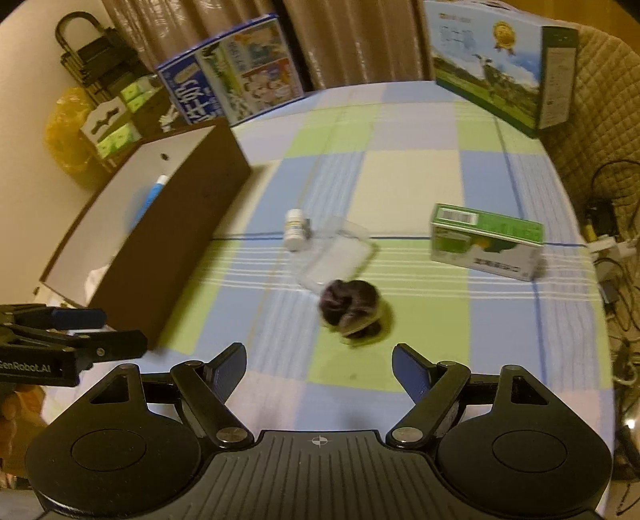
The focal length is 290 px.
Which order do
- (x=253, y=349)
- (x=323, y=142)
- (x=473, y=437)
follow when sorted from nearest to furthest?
(x=473, y=437) < (x=253, y=349) < (x=323, y=142)

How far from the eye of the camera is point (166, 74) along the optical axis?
1.509 feet

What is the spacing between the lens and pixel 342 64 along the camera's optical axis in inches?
50.70

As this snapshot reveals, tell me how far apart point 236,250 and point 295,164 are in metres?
0.18

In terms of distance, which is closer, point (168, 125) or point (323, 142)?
point (323, 142)

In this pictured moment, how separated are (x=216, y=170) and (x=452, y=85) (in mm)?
478

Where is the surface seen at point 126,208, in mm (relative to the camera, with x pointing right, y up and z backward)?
(-381, 133, -488)

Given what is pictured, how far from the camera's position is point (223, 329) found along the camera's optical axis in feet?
1.07

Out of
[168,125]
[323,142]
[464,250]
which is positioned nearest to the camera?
[464,250]

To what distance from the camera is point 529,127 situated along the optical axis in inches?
13.70

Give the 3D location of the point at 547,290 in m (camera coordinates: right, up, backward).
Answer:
(0.234, -0.015, -0.242)

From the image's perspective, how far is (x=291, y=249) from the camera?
36.1 centimetres

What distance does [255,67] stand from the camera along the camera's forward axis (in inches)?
20.25

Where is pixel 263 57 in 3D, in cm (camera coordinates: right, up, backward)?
(-12.0, 46.0, -49.8)

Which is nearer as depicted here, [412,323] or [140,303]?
[412,323]

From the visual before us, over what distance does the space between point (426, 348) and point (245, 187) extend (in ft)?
1.22

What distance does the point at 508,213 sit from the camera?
1.001 feet

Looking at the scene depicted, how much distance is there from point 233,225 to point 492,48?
506mm

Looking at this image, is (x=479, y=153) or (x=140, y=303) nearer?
(x=140, y=303)

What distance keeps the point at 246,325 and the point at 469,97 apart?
1.813ft

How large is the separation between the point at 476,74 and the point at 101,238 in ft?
2.44

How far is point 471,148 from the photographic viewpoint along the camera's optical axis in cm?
38.1

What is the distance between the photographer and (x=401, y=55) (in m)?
1.13
